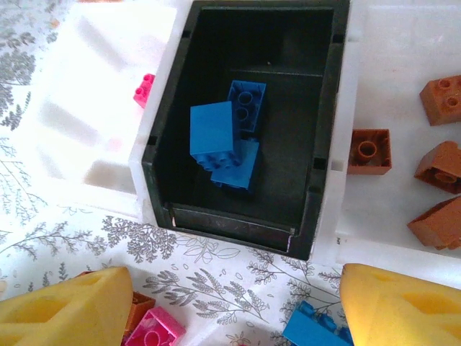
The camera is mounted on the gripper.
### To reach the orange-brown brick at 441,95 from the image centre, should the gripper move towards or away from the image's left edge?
away from

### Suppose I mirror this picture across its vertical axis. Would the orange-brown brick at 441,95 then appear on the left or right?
left

